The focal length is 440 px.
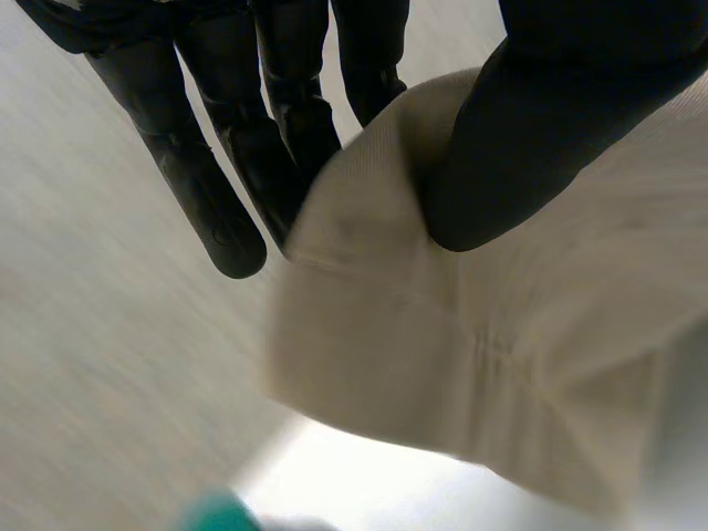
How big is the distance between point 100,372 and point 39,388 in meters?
0.068

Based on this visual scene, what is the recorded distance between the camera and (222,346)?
0.616 m

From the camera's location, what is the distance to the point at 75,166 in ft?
1.861

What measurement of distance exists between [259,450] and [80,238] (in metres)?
0.379

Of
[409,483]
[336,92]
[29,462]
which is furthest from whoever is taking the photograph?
[336,92]

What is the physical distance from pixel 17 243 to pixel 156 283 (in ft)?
0.554

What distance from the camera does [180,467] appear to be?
0.585 meters

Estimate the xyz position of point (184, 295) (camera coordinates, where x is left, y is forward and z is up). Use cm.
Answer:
(23.7, 60.2, -3.7)

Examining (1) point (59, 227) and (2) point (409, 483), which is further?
(1) point (59, 227)

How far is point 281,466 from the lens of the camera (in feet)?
1.970

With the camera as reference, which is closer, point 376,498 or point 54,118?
point 376,498

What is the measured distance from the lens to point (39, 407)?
0.535 m

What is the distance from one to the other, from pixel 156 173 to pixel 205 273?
155 millimetres

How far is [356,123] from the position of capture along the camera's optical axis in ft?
2.344

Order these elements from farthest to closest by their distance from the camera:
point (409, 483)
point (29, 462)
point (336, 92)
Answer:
point (336, 92) → point (29, 462) → point (409, 483)

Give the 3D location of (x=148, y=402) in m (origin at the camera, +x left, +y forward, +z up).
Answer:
(0.276, 0.578, -0.178)

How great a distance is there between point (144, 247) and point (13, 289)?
15.7 centimetres

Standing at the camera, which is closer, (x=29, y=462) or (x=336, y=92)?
(x=29, y=462)

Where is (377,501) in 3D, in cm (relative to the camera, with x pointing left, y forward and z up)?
(-2.1, 39.1, -21.1)

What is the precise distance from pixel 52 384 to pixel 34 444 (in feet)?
0.240

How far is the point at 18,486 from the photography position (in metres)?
0.522

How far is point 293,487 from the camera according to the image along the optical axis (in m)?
0.525

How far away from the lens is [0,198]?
0.536m
